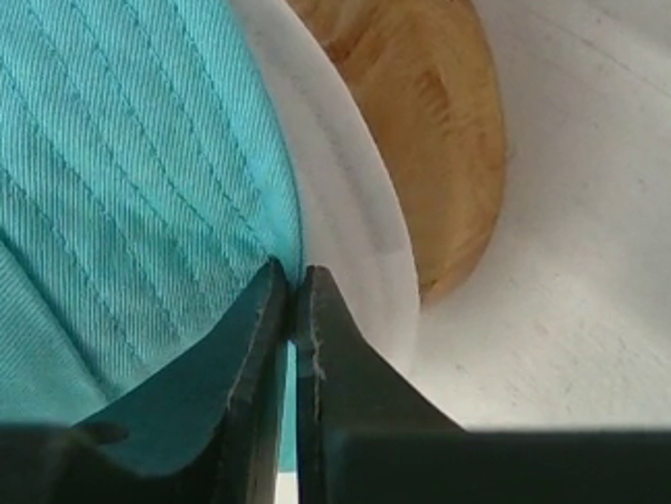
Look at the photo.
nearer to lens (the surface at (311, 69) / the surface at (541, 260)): the surface at (311, 69)
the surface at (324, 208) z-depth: 6 in
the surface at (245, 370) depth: 4 in
